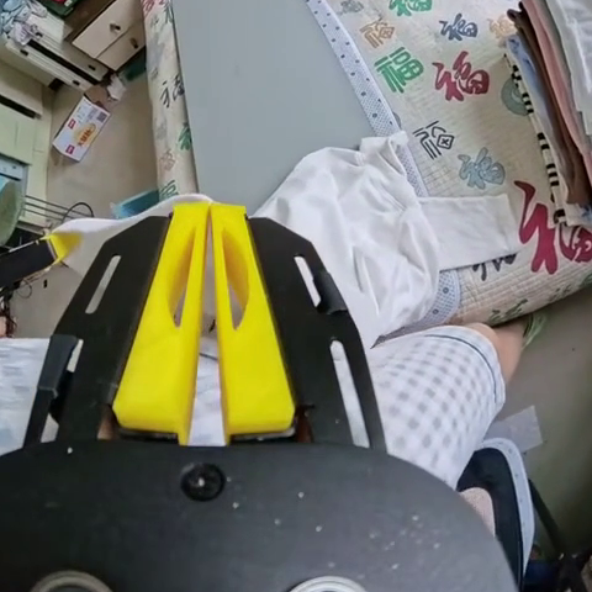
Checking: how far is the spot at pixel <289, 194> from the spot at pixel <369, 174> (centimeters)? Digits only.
19.8
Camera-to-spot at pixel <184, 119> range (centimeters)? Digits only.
98.0
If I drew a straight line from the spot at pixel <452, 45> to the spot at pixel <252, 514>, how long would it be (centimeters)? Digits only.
99.3
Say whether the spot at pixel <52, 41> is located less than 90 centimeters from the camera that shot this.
no
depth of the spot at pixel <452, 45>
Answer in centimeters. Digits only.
69.5
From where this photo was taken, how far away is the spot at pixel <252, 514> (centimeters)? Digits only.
4.9
